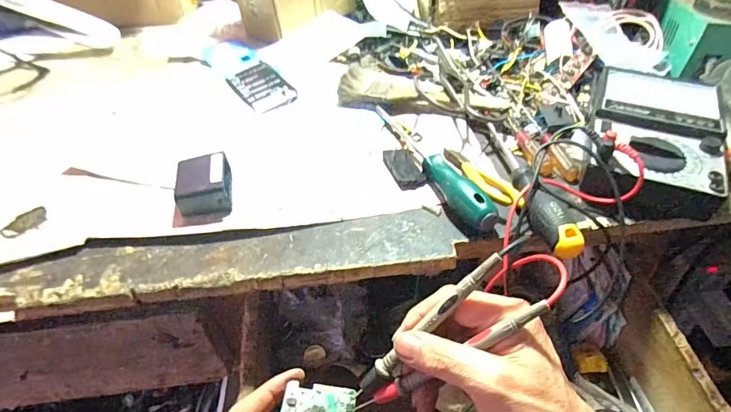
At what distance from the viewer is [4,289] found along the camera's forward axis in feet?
1.10

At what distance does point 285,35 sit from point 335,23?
7.2 cm

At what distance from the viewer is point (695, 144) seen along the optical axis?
362 mm

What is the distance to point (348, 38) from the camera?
1.957 feet

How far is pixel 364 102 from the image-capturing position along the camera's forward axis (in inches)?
19.23

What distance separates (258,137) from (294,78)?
0.11m

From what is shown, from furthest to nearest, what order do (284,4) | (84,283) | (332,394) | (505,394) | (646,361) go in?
1. (284,4)
2. (646,361)
3. (84,283)
4. (332,394)
5. (505,394)

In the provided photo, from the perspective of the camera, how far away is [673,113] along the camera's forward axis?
15.07 inches

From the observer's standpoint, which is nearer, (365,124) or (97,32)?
(365,124)

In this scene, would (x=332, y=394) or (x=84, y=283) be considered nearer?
(x=332, y=394)

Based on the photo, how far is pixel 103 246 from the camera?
1.181 ft

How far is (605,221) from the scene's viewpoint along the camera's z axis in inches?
14.06

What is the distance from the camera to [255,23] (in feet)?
1.97

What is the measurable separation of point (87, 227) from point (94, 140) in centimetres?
13.6

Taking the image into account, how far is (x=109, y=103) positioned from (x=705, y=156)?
615mm

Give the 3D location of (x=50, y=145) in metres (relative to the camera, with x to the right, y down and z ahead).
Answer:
(-0.322, -0.062, 0.464)

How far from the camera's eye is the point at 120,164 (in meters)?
0.43

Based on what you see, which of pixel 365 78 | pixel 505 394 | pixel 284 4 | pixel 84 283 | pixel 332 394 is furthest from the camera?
pixel 284 4

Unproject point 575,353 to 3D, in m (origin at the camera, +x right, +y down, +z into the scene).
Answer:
(0.229, 0.160, 0.452)

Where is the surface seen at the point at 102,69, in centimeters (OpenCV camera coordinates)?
(-33.4, -17.4, 57.4)

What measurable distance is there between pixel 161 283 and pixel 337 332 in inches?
6.50

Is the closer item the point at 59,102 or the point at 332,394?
the point at 332,394
